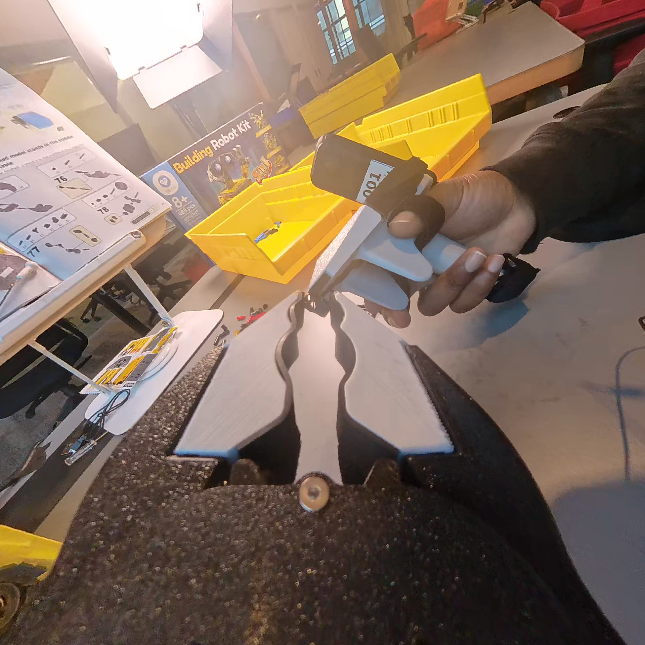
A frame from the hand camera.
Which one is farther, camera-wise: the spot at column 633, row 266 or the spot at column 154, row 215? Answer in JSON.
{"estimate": "spot at column 154, row 215"}
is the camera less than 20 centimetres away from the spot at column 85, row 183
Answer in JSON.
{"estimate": false}
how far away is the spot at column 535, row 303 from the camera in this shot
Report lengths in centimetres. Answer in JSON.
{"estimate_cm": 22.5}
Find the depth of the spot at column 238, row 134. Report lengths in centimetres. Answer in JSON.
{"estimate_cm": 60.8}
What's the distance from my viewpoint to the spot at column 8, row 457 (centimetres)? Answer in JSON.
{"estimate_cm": 195.9}
